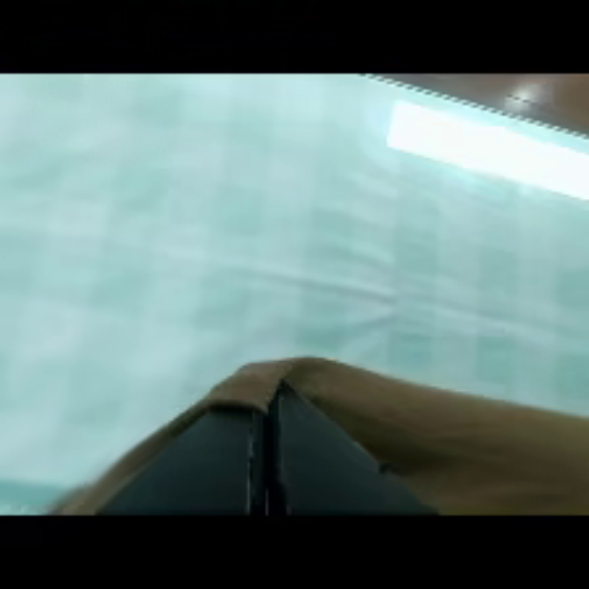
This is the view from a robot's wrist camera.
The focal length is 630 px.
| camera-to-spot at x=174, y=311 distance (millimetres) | 454 |
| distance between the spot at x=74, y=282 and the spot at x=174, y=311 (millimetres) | 72 |
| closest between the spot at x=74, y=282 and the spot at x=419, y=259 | spot at x=74, y=282 |
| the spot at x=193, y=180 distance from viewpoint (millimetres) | 483 |
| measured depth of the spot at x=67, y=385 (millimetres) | 419 |
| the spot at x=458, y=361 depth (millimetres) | 505 |
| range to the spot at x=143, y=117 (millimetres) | 484 |
